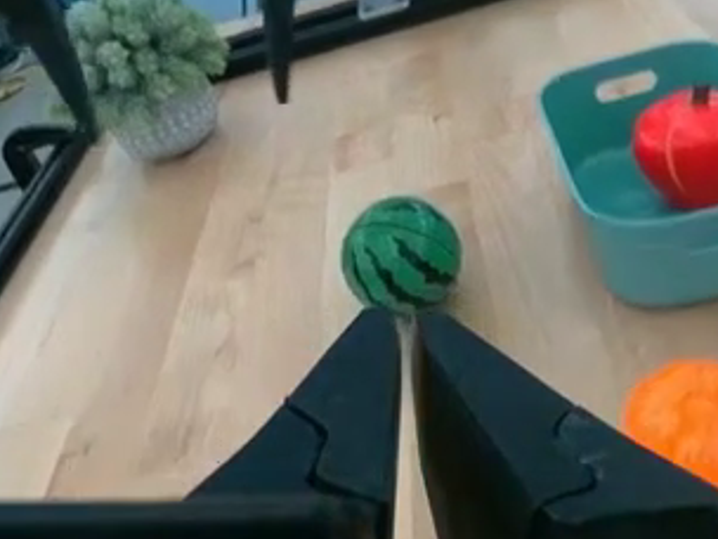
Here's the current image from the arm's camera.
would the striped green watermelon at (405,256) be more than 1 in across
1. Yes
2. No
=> 1
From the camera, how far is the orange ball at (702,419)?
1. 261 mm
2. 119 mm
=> 1
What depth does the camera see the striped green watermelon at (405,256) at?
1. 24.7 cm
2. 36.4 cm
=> 2
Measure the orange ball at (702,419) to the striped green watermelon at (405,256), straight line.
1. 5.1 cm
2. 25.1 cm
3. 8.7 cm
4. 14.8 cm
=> 4
